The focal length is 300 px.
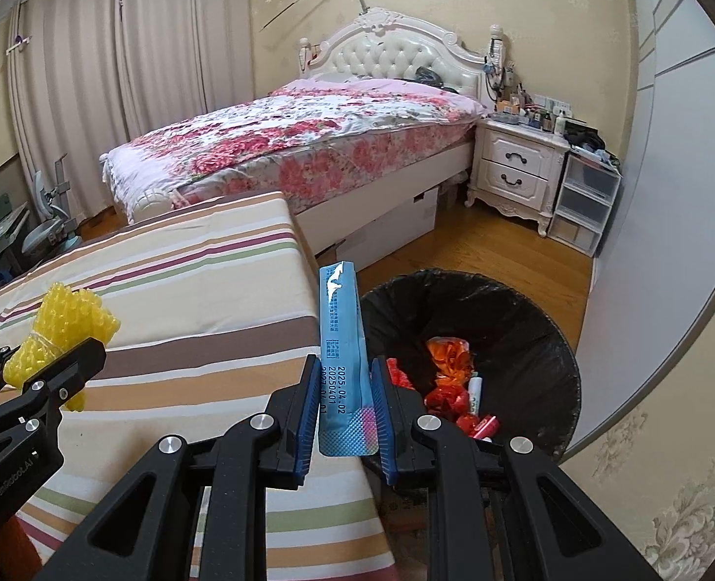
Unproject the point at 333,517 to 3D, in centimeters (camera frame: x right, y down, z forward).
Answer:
(-1.1, 11.6, 12.2)

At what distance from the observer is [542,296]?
45.24 inches

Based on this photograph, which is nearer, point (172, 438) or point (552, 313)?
point (172, 438)

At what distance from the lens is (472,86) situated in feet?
5.14

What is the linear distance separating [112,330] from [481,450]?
0.566 ft

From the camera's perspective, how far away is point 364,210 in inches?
42.20

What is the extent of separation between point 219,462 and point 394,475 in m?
0.04

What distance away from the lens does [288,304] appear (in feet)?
0.78

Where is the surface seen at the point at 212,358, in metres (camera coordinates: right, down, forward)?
(-0.105, 0.050, 0.199)

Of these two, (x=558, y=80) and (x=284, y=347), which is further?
(x=558, y=80)

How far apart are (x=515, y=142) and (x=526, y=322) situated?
4.732ft

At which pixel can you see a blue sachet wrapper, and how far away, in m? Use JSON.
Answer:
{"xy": [342, 337], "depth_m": 0.125}

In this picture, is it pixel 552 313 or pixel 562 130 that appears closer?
pixel 552 313

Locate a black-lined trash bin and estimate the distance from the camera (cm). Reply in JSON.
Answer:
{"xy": [533, 317], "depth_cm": 32.8}

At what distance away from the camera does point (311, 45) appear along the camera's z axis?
218.5cm

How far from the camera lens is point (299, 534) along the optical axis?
4.51 inches

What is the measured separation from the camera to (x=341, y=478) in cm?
14.0

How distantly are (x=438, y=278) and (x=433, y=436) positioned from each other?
319 millimetres

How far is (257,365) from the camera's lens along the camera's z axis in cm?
19.5
